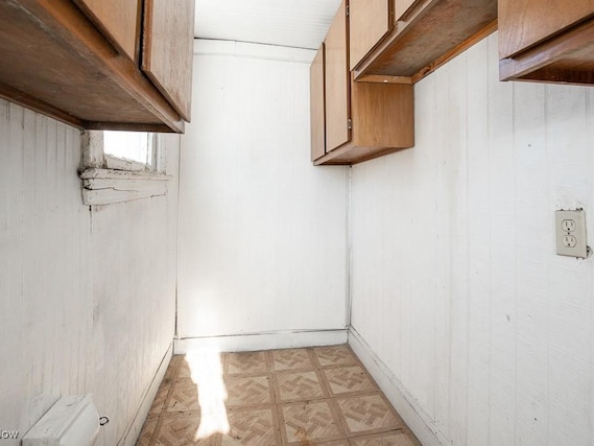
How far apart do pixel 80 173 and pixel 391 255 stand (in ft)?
5.21

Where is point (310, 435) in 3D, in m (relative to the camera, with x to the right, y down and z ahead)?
(0.07, 1.10, 1.61)

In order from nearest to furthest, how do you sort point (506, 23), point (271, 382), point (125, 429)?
1. point (506, 23)
2. point (125, 429)
3. point (271, 382)

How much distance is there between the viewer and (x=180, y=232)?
2.44m

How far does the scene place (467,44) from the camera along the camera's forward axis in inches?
46.9

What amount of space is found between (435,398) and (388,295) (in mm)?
613

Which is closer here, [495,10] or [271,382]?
[495,10]

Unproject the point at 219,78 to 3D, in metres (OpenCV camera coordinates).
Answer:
(-0.62, -1.15, 2.47)

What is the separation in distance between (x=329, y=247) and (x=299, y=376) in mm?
1031

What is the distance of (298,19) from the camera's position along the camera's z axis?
7.20 ft

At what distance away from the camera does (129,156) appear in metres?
1.62

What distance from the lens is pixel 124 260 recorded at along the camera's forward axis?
1.40 meters

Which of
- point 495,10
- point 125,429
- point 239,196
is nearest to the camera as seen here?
point 495,10

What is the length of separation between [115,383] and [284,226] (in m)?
1.60

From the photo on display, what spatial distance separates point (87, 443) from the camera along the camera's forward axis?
830mm

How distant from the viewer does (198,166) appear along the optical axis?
245 centimetres

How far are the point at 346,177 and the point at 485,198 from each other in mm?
1557

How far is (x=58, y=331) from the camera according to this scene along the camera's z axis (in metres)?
0.90

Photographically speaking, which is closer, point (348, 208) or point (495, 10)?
point (495, 10)

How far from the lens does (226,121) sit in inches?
97.8

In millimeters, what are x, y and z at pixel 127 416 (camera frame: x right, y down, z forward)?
(-794, 905, 1443)

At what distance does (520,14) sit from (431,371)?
1.42 metres

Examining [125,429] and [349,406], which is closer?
[125,429]
